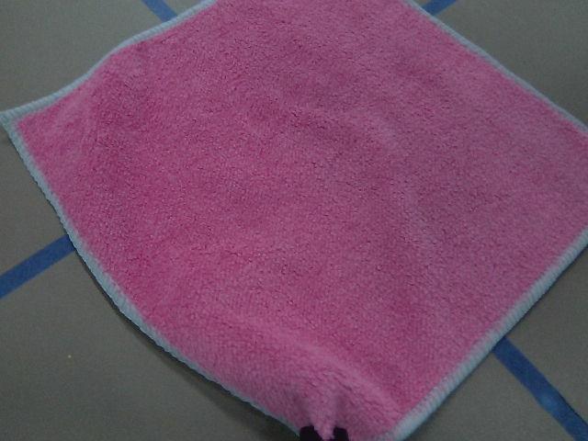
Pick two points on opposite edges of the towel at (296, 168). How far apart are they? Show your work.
True span: about 25.0 cm
Edge pixels: (145, 33), (493, 344)
Span in the image = sqrt((493 - 145)^2 + (344 - 33)^2) = 467 px
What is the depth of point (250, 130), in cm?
22.2
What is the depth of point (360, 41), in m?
0.250
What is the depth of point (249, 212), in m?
0.203
